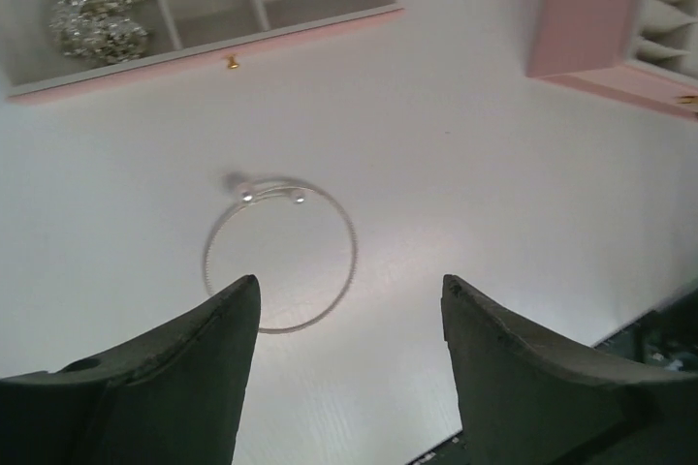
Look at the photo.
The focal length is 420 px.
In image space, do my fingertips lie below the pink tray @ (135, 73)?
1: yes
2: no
1

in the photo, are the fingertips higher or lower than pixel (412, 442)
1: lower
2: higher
2

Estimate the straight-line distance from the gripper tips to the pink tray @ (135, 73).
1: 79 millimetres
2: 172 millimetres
2

